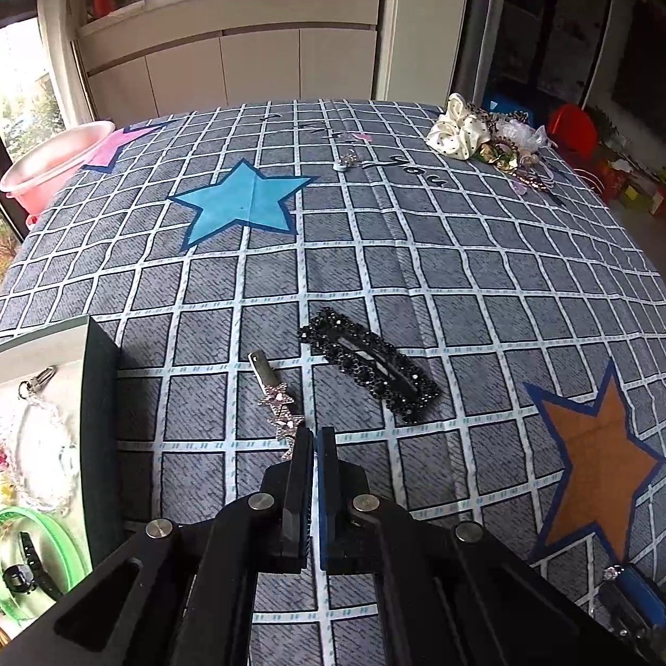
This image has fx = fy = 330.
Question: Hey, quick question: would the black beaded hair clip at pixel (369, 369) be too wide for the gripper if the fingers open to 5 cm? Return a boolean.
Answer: false

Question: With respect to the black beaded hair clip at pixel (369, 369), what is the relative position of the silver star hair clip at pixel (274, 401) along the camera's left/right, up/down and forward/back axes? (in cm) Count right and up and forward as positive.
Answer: (-4.7, -1.4, -1.4)

